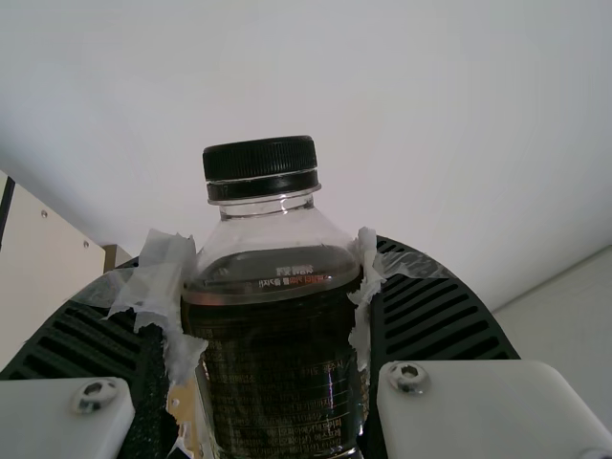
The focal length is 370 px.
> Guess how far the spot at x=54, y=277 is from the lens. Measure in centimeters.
Roughly 65.4 cm.
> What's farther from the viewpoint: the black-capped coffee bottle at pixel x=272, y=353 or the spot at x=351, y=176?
The spot at x=351, y=176.
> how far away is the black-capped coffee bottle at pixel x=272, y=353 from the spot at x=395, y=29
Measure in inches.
Roughly 19.8 in.
